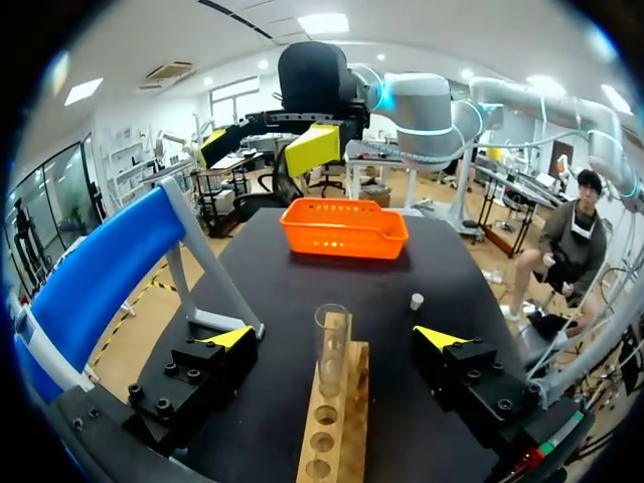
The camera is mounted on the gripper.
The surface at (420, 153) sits 30.1 cm from the camera.
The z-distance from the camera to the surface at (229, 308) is 37.5 cm.
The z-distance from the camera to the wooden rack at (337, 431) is 14.8 cm.
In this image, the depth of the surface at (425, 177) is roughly 405.8 cm.
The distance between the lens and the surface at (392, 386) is 25.7 cm.
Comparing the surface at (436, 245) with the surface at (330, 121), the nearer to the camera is the surface at (330, 121).
